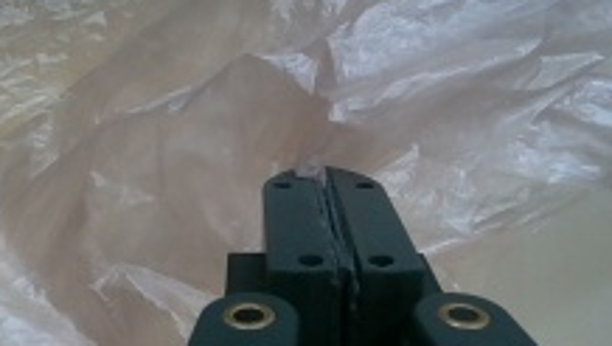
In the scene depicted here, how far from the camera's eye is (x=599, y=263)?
35.6 centimetres

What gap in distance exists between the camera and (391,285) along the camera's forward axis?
0.082 metres

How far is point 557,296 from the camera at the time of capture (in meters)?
0.330

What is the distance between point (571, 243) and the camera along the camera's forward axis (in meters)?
0.365

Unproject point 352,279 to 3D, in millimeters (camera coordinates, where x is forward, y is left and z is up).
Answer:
(85, -6, -15)

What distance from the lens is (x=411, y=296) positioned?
0.270 feet

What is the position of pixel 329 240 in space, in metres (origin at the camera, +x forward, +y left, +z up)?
(0.091, -0.003, -0.010)

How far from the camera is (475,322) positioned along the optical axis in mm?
75

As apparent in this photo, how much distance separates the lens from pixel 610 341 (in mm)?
313

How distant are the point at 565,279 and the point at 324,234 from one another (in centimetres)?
29.0

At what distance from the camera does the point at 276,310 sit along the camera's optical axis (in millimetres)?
74

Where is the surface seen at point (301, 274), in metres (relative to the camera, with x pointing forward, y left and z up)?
(0.082, 0.001, -0.014)

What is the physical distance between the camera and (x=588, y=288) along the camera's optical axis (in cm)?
33.9
